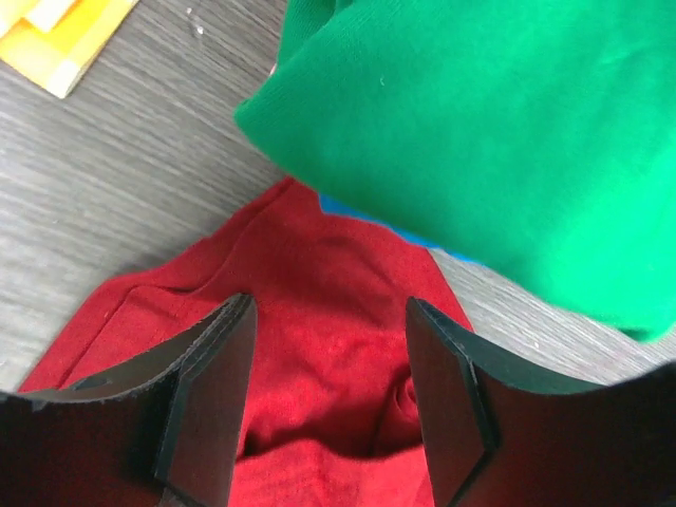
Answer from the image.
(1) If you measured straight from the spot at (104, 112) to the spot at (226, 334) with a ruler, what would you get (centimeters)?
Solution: approximately 9.1 cm
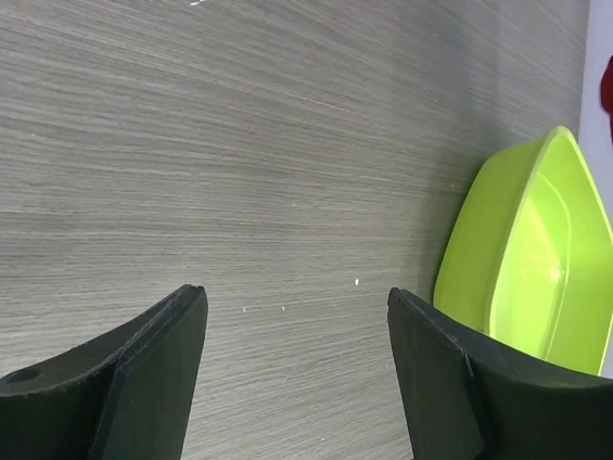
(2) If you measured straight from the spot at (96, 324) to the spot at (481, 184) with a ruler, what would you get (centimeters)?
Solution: approximately 39.1 cm
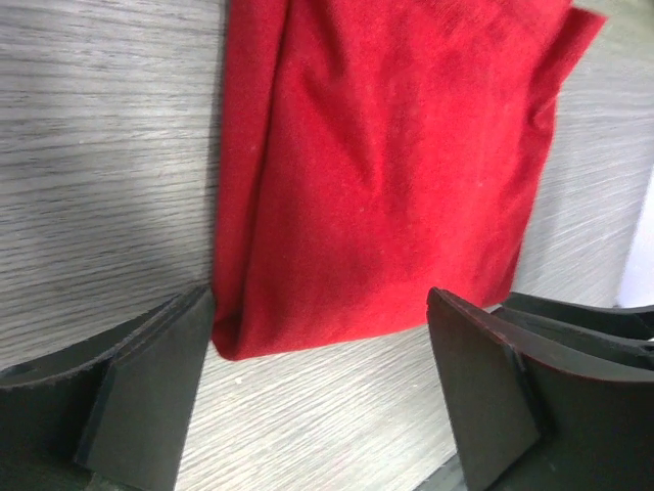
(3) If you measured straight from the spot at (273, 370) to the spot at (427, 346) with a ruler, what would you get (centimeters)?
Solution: approximately 12.5 cm
